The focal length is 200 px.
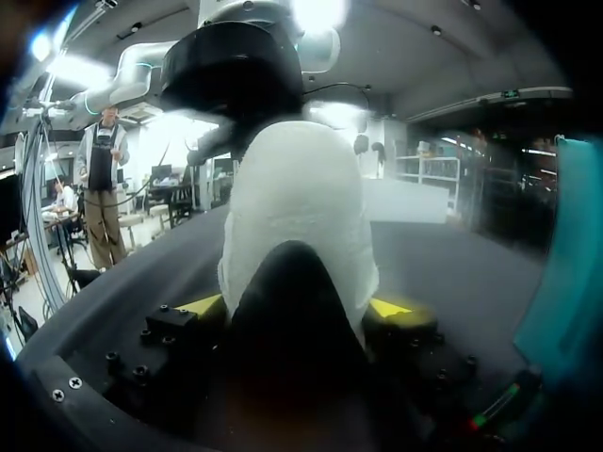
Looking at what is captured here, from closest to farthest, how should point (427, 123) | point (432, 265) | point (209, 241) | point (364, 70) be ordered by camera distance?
1. point (432, 265)
2. point (209, 241)
3. point (364, 70)
4. point (427, 123)

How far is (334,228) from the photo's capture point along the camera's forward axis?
88 millimetres

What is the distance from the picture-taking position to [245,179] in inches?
3.66

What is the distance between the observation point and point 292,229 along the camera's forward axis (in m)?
0.086

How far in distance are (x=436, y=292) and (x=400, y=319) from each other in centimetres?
12.5

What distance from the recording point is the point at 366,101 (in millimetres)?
4093

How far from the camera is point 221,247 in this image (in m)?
0.258

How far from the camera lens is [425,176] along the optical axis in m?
3.418

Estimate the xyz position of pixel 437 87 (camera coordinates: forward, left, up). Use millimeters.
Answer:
(2405, -2834, 2810)

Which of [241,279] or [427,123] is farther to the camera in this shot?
[427,123]

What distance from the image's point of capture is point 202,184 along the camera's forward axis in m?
2.051

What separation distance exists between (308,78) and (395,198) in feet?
15.083

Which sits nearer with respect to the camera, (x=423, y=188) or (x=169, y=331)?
(x=169, y=331)

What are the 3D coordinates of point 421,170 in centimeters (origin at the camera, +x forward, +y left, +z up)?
(352.7, -272.3, 123.8)

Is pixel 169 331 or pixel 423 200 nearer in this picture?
pixel 169 331

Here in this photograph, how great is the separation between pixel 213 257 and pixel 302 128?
18.9 centimetres

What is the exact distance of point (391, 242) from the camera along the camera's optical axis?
0.293 meters

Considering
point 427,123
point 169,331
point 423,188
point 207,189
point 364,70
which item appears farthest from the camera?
point 427,123

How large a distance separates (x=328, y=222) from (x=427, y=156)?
439.0cm

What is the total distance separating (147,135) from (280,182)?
232.66 inches

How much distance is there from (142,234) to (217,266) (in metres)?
3.172

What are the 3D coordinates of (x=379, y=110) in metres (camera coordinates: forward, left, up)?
(4.201, -2.199, 3.079)

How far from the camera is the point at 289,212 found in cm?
8.7
